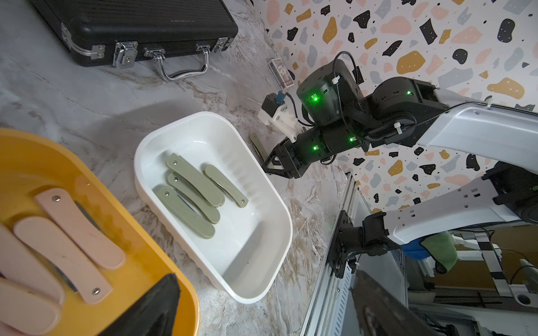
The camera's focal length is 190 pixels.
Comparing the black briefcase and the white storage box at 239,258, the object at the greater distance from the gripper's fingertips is the black briefcase.
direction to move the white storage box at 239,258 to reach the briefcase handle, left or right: left
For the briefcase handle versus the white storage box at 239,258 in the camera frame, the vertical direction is up.
